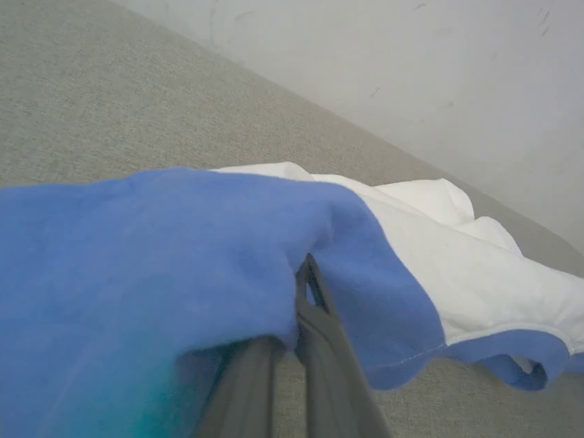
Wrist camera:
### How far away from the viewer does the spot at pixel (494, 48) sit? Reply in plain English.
The spot at pixel (494, 48) is at a depth of 0.484 meters.

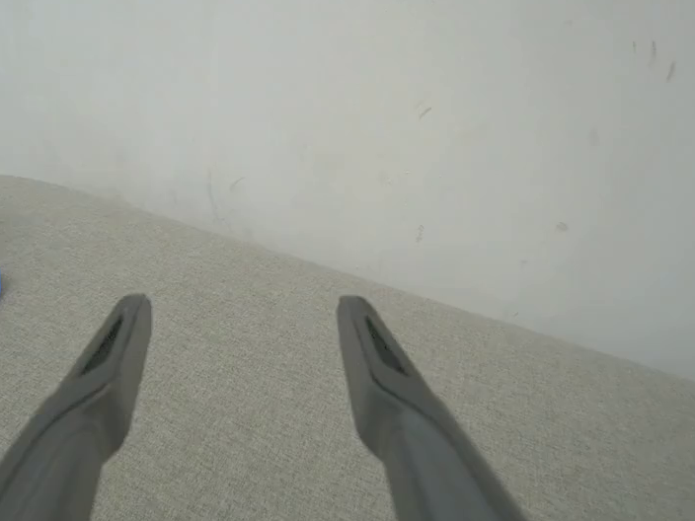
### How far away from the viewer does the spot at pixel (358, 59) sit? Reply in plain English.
The spot at pixel (358, 59) is at a depth of 0.483 meters.

